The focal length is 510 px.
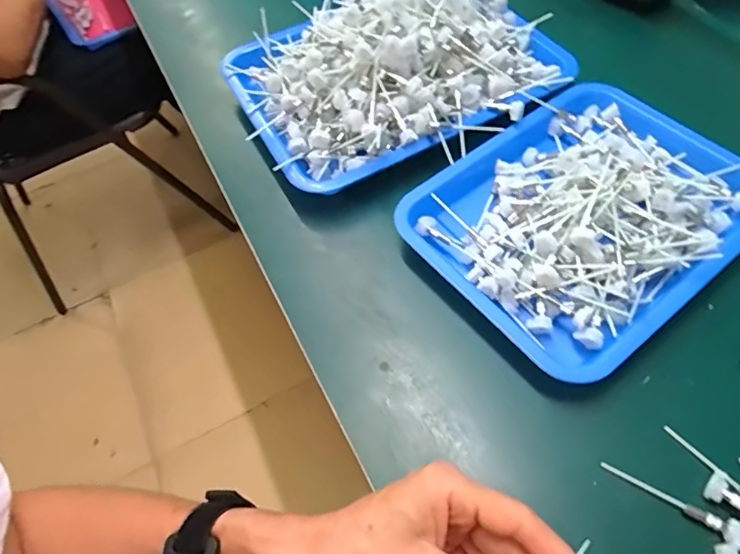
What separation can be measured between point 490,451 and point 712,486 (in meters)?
0.143

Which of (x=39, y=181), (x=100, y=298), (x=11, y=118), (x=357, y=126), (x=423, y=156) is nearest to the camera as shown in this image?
(x=357, y=126)

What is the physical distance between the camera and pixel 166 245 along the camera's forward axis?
1574 mm

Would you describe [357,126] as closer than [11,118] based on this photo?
Yes

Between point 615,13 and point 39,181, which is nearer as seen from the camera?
point 615,13

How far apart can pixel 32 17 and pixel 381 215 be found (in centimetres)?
82.1

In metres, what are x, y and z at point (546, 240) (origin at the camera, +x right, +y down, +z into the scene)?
(0.143, -0.029, 0.404)

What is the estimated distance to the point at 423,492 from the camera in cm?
24.7

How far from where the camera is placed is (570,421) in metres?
0.355

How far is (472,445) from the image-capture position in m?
0.361

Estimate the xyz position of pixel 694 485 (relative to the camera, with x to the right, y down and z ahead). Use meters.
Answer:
(0.217, 0.139, 0.328)

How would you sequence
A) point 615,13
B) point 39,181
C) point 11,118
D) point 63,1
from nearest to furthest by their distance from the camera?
1. point 615,13
2. point 11,118
3. point 63,1
4. point 39,181

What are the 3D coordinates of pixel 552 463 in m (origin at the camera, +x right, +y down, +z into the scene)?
(0.127, 0.130, 0.347)

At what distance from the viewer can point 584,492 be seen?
0.339m

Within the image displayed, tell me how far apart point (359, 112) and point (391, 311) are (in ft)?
0.650

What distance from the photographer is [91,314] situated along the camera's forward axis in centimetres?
151.3

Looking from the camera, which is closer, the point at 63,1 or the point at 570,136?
the point at 570,136

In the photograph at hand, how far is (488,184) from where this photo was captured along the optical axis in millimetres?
495

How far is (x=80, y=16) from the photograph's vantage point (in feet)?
3.978

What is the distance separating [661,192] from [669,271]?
0.221 feet

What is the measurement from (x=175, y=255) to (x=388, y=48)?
3.966 ft

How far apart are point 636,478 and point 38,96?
4.095ft

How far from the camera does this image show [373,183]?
1.751ft
